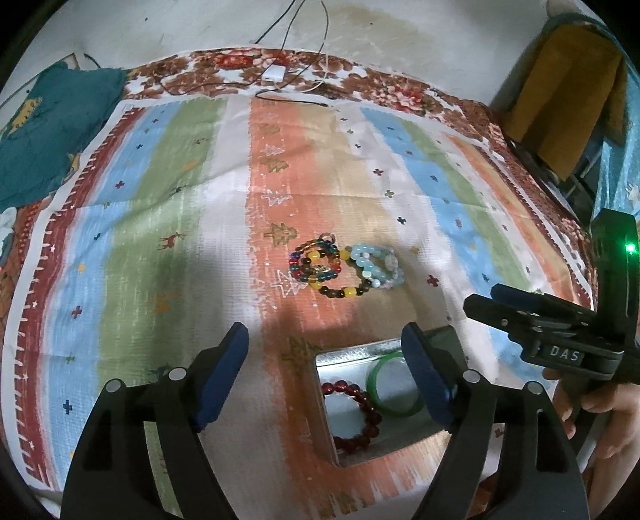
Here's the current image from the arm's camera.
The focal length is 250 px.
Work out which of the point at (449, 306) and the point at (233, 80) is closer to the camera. point at (449, 306)
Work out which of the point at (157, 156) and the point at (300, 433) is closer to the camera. point at (300, 433)
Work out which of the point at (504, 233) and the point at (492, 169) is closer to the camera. point at (504, 233)
